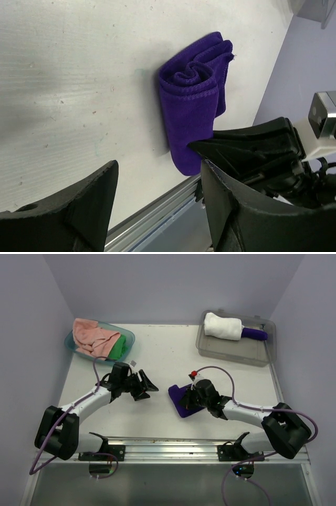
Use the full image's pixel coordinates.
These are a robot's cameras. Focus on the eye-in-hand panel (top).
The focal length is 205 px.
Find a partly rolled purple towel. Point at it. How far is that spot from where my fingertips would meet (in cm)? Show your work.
Where the fingertips would meet: pixel (160, 161), depth: about 14.8 cm
Partly rolled purple towel: pixel (197, 100), depth: about 21.7 cm
Forward = object depth - fingertip depth = 21.7 - 14.8 = 6.9 cm
Right of the fingertips: about 3.5 cm
Down from the fingertips: about -5.4 cm
Distance = sqrt(forward^2 + right^2 + down^2) = sqrt(6.9^2 + 3.5^2 + (-5.4)^2) = 9.4 cm
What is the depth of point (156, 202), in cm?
37.1
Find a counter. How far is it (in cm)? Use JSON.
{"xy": [79, 79], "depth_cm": 17.0}
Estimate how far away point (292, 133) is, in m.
0.239
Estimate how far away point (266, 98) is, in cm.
71.4
